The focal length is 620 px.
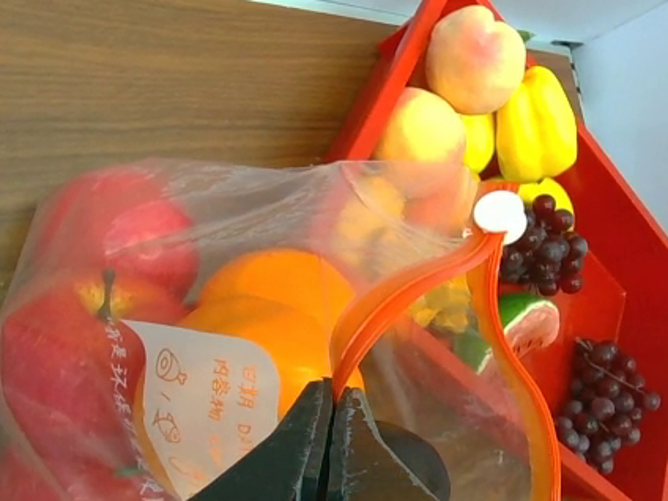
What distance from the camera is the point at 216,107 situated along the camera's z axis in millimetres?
420

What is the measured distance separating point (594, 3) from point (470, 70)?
334 millimetres

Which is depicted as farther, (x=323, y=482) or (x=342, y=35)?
(x=342, y=35)

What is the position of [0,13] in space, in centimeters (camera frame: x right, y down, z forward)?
(-18.1, -12.8, 35.2)

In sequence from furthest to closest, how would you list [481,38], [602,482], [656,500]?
[656,500]
[602,482]
[481,38]

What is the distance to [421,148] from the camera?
0.419m

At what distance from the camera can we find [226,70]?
431 millimetres

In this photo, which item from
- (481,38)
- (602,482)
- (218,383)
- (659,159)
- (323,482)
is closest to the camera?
(323,482)

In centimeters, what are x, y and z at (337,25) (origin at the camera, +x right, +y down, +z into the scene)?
(0.4, -17.8, 50.2)

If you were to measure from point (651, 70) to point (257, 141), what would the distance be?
0.529 meters

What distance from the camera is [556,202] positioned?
1.819 ft

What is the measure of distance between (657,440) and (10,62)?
59.1 cm

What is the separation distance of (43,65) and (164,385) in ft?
0.843

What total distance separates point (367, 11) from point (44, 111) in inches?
11.54

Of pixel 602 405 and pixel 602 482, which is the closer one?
pixel 602 482

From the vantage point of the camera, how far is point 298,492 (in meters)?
0.082

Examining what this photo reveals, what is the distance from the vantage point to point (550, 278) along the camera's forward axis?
0.532 meters

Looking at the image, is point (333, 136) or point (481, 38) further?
point (333, 136)

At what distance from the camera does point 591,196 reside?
59.9 centimetres

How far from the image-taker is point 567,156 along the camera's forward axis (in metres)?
0.503

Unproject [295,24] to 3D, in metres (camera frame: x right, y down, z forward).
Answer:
(-0.028, -0.169, 0.476)

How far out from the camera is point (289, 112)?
0.455m

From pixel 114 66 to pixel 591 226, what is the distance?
1.569 ft
